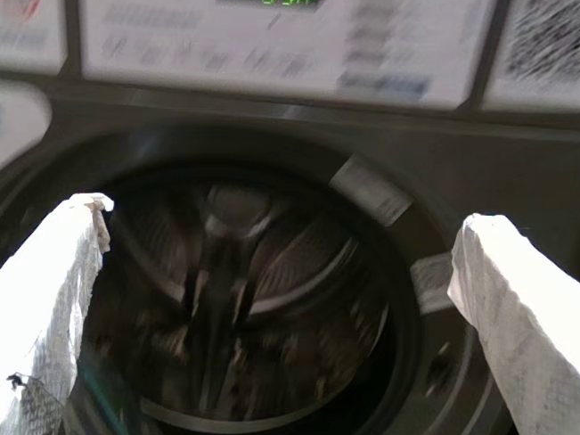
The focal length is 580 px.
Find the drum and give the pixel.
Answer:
[236,299]

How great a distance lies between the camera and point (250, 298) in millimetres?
545

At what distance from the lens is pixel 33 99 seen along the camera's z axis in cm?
41.7

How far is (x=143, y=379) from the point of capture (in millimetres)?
590

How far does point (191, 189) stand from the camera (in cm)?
46.9

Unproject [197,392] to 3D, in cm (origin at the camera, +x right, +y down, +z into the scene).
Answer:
(-10.1, 18.8, 60.3)

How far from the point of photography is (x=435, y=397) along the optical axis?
2.072 feet

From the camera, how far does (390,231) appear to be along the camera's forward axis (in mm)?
498

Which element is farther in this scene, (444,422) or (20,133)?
(444,422)

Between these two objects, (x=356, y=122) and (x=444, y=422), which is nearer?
(x=356, y=122)

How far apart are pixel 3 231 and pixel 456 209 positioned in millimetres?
386

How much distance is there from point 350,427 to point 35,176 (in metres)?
0.429

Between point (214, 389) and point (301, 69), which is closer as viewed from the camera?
point (301, 69)

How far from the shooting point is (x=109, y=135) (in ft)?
1.431

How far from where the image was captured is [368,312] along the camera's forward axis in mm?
570

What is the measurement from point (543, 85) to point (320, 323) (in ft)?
0.941

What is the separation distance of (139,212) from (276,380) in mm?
245

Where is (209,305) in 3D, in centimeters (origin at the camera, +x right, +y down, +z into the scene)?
(-7.7, 8.2, 53.6)
